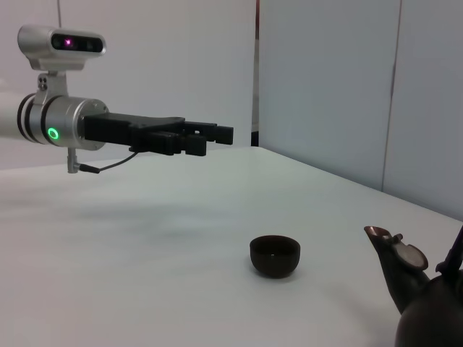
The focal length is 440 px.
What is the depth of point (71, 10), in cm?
76.4
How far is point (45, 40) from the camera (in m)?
0.425
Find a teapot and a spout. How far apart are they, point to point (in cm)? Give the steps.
Teapot: pixel (430, 303), depth ≈ 26.1 cm
Spout: pixel (404, 263), depth ≈ 29.9 cm
Difference across the image ≈ 1.6 cm
Depth difference = 29.9 - 26.1 = 3.8 cm
Straight-line distance = sqrt(difference across the image^2 + depth difference^2) = sqrt(1.6^2 + 3.8^2) = 4.1 cm
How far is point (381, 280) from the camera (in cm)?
43.5
